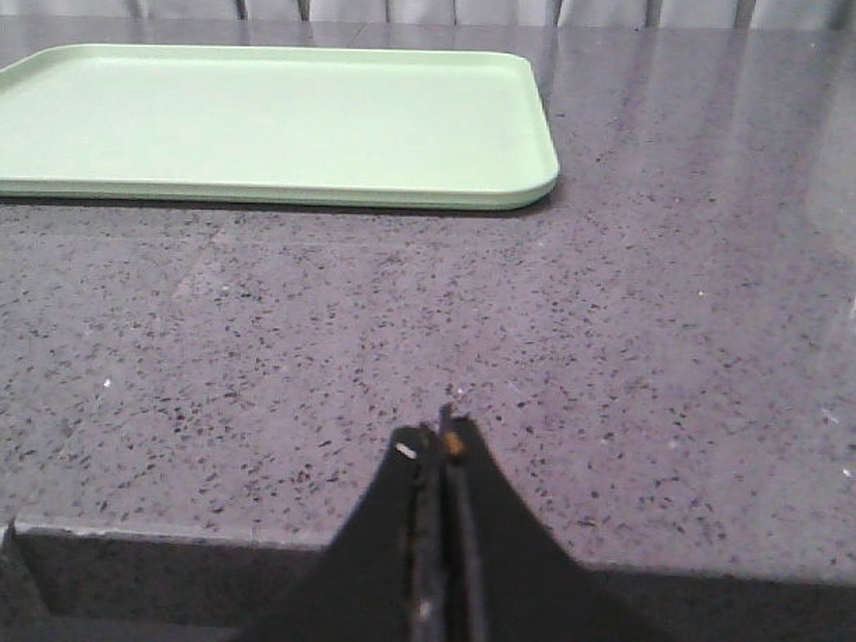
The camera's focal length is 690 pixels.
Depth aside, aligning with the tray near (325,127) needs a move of 6.6 cm left and 1.3 cm up.
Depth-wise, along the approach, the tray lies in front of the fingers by 33.8 cm.
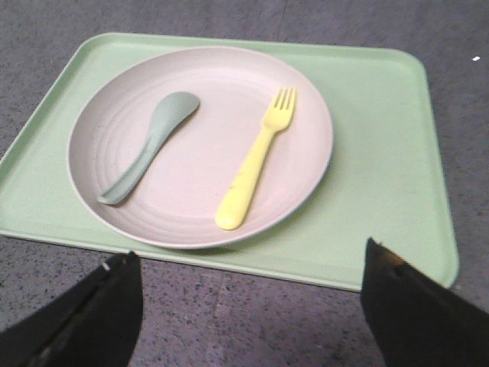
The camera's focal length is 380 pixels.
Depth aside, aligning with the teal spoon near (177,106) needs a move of 6.6 cm left and 0.6 cm up.
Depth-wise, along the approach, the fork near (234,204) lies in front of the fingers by 17.3 cm.
